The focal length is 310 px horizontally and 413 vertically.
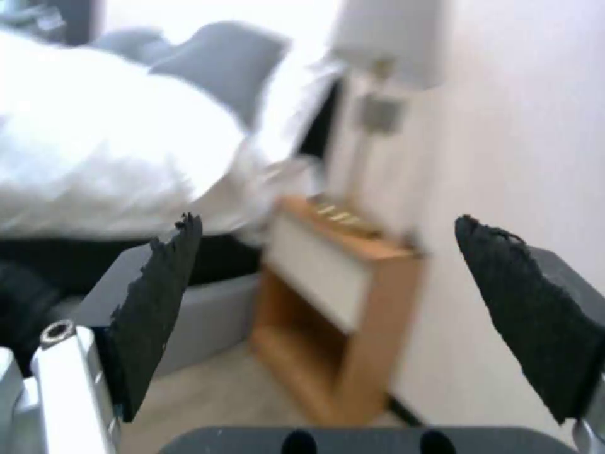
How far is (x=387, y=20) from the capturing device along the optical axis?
0.740 metres

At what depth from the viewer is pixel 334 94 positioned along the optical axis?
48.07 inches

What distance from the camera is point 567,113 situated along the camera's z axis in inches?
29.82

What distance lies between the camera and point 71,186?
2.044 ft

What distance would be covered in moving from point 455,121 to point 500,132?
126mm

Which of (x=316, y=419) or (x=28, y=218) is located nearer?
(x=28, y=218)

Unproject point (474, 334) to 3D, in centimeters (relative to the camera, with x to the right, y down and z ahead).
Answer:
(49.1, 23.4, 87.6)

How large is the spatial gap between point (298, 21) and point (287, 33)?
0.244 feet

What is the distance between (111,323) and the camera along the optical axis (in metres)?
0.072

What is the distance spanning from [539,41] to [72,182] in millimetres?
1139

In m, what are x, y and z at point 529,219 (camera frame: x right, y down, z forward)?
(0.590, -0.013, 0.800)

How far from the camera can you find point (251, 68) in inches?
42.39

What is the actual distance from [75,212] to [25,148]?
0.117 metres

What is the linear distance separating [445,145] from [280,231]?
0.551m

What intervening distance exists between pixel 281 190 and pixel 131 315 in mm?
1021

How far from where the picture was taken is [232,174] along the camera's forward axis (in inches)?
30.66

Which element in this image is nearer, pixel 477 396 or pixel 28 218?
pixel 28 218

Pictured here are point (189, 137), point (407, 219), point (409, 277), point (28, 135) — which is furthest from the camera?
point (407, 219)

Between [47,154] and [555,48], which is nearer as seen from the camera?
[47,154]

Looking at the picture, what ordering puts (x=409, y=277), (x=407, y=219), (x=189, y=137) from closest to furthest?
1. (x=189, y=137)
2. (x=409, y=277)
3. (x=407, y=219)

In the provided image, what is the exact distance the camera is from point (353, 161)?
118.5cm

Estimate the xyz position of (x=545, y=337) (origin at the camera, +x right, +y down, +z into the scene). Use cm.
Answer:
(6.5, 2.3, 8.3)

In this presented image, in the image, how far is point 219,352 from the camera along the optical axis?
1001 mm
